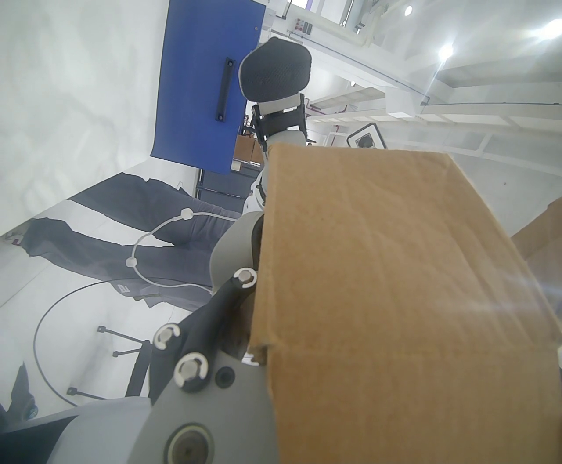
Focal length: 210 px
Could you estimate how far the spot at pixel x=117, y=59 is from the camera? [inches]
10.7 in
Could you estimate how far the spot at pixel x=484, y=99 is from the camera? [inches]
164.9 in
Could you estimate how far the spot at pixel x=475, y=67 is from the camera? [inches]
160.4 in
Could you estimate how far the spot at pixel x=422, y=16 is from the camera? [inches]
172.6 in
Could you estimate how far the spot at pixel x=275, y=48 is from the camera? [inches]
5.9 in
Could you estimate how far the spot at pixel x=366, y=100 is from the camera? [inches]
252.4 in
